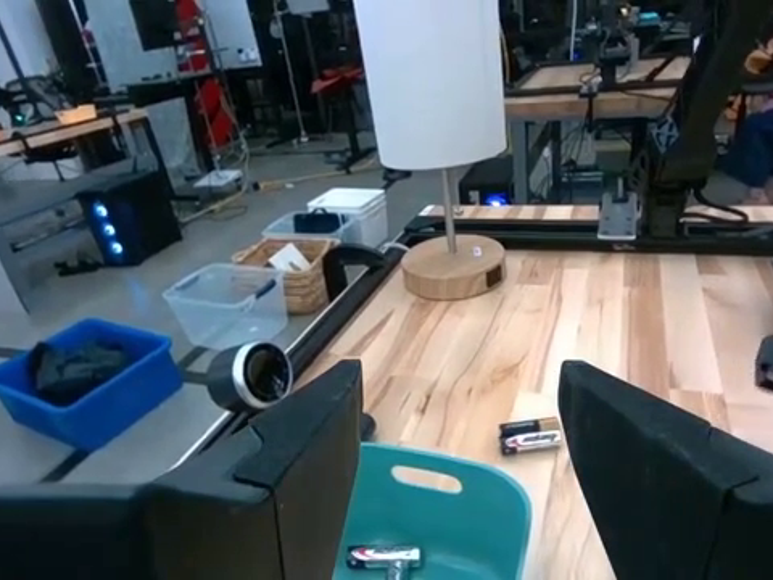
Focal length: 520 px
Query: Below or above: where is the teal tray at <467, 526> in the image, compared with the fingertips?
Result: The teal tray at <467, 526> appears below the fingertips in the image.
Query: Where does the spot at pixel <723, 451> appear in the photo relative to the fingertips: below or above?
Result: The spot at pixel <723, 451> appears below the fingertips in the photo.
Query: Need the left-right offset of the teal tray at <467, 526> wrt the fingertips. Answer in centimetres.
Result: It comes to 2.1 centimetres right.
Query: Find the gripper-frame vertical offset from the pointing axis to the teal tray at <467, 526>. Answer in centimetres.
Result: It's 19.2 centimetres down.
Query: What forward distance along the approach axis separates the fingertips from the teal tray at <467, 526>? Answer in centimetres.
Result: Something like 16.2 centimetres.
